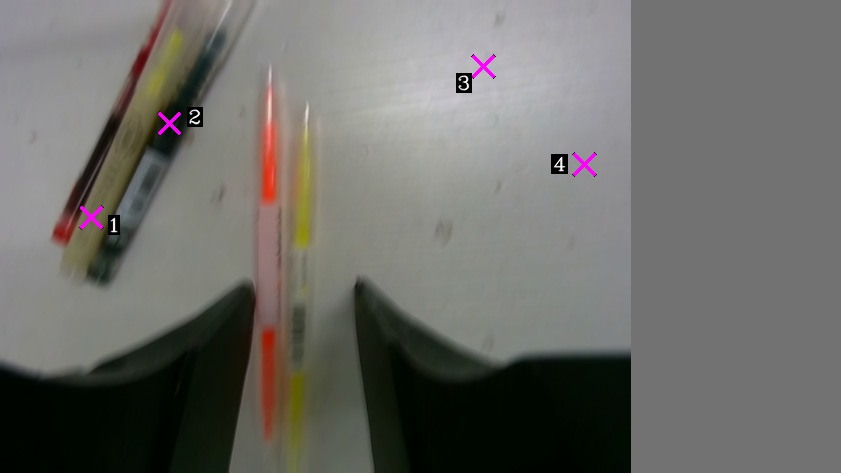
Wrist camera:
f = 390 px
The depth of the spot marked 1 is 153 mm.
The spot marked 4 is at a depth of 142 mm.
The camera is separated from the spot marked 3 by 145 mm.
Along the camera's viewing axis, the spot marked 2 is 150 mm out.
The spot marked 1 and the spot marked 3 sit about 162 mm from each other.
